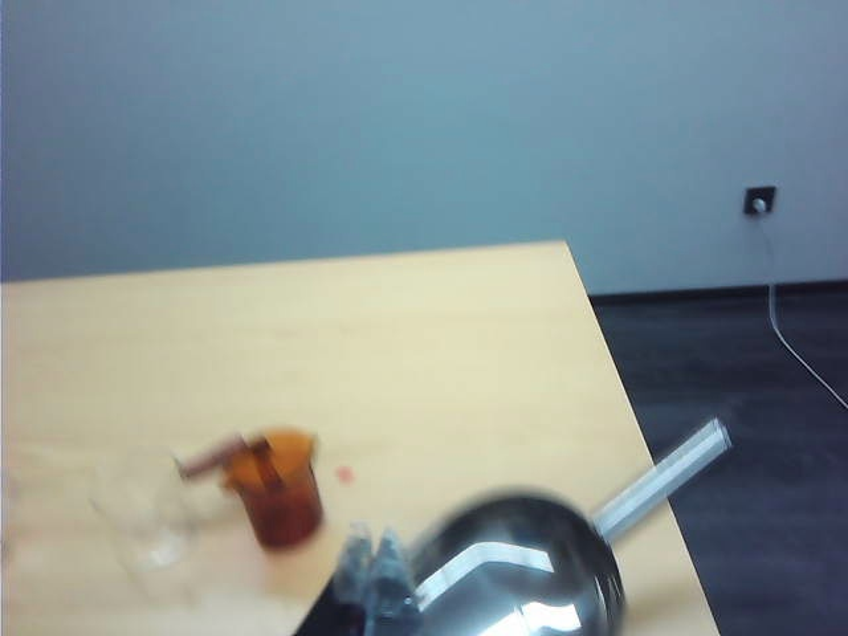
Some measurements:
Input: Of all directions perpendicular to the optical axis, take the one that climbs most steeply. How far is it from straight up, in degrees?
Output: 30
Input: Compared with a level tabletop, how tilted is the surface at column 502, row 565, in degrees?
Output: 33
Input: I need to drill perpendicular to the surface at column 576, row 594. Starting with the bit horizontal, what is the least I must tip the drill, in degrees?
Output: 48
